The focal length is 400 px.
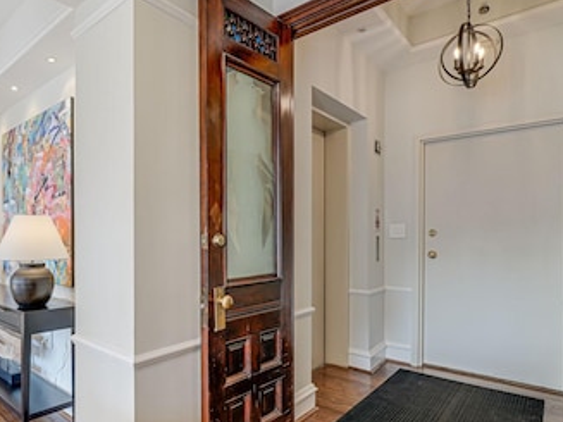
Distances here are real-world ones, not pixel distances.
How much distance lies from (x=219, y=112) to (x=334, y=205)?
7.39ft

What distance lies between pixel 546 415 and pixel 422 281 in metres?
1.26

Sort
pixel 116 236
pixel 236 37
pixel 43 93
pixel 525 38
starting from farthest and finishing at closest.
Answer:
pixel 525 38
pixel 43 93
pixel 236 37
pixel 116 236

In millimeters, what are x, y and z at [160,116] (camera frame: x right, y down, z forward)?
(-534, -405, 1693)

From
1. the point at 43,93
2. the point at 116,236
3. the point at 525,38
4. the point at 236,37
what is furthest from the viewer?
the point at 525,38

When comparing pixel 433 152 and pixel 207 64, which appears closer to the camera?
pixel 207 64

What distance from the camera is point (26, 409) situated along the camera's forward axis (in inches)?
77.6

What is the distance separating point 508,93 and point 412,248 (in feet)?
4.54

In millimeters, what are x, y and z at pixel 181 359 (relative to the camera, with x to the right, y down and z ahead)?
(-466, 678, 1745)

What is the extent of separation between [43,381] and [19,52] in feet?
7.69

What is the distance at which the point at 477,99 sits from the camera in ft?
12.6

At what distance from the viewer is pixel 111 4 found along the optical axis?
66.0 inches

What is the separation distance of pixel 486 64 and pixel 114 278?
11.2 feet

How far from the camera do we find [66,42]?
232cm

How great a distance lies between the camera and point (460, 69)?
321 centimetres

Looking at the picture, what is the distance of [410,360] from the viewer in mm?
3911

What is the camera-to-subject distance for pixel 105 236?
1.64 meters

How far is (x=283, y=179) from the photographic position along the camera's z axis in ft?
7.36

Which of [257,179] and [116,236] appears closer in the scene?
[116,236]

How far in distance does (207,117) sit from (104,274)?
82 centimetres

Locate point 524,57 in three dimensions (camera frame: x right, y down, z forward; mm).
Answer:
(1701, -1121, 3686)

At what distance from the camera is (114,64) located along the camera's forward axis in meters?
1.65

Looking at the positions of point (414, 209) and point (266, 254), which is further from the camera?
point (414, 209)
